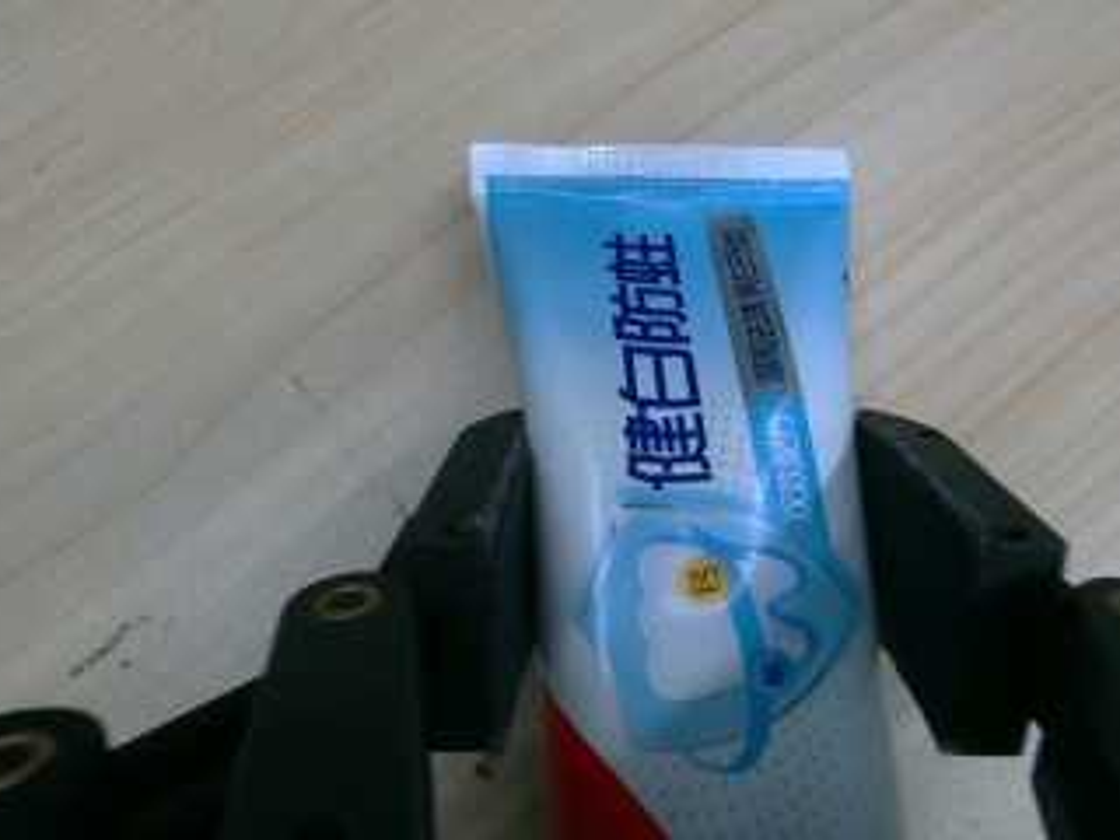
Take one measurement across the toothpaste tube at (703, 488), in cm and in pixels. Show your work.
Actual size ≈ 3.5 cm
Endpoints: (536, 501), (854, 477)
Size in pixels = sqrt((854 - 536)^2 + (501 - 477)^2) = 319 px
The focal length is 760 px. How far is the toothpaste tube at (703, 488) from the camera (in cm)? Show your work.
Depth = focal length * actual size / size in pixels = 760 * 3.5 / 319 = 8.3 cm
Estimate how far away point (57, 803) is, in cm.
5.0
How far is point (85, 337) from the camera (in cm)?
12.0
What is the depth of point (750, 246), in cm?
9.3
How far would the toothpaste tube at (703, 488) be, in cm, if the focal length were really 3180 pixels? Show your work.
Depth = focal length * actual size / size in pixels = 3180 * 3.5 / 319 = 34.9 cm
